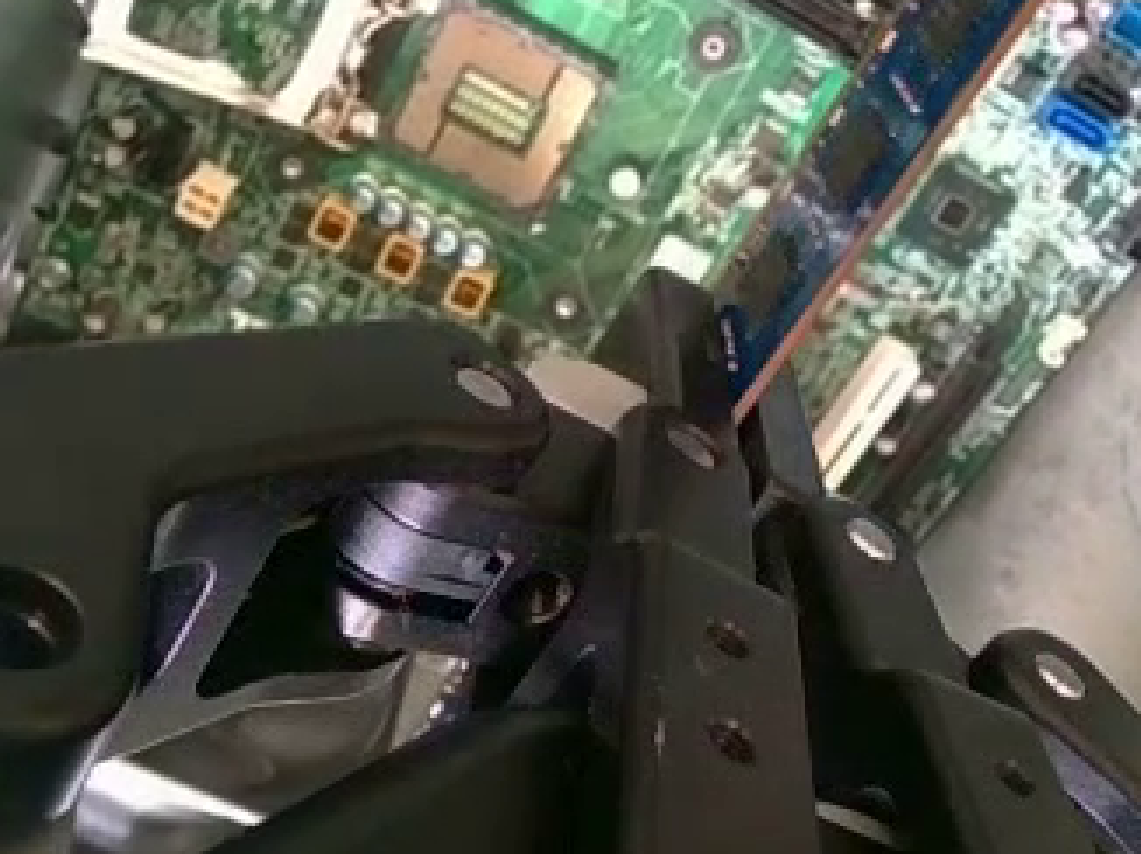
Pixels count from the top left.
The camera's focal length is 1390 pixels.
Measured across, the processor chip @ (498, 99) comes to 4 centimeters.
